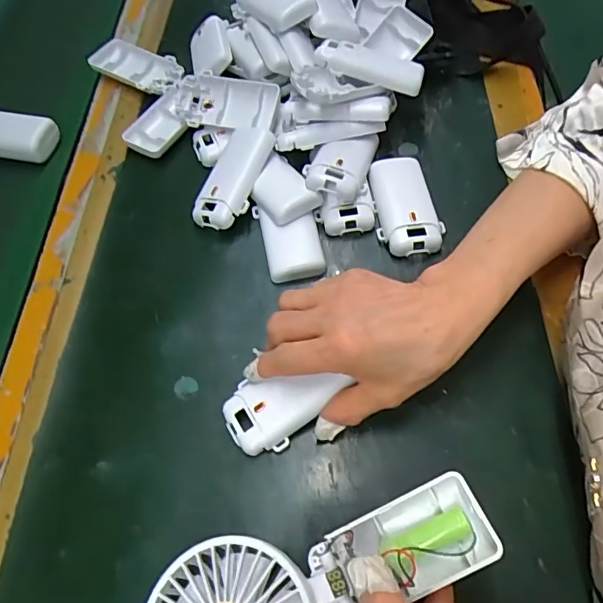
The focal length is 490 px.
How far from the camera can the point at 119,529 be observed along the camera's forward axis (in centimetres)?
29.7

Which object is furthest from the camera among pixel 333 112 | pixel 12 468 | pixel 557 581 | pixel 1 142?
pixel 1 142

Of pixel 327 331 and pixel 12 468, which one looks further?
pixel 12 468

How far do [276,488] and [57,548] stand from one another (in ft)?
0.445

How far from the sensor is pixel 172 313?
37.1 cm

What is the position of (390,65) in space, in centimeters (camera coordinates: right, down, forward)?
(7.8, -20.5, 42.7)

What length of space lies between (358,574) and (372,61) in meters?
0.392

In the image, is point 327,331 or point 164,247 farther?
point 164,247

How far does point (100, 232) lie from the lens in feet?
1.354

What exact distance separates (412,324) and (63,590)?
25.3 cm

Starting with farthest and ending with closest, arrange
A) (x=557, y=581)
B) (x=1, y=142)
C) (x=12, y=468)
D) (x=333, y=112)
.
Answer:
(x=1, y=142), (x=333, y=112), (x=12, y=468), (x=557, y=581)

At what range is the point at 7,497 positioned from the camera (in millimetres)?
311

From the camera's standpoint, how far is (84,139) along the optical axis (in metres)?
0.466

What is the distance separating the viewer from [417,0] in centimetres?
47.6

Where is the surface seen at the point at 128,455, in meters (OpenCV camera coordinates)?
(-0.113, 0.100, 0.320)

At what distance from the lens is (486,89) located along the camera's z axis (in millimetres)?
459

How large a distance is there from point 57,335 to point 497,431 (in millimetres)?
316

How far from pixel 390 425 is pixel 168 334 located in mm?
172

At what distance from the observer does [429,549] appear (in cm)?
24.7

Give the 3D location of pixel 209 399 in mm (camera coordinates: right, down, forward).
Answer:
(-63, 67, 336)

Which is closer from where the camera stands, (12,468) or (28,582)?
(28,582)

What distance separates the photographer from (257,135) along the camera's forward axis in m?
0.413

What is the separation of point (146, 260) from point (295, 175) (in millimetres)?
141
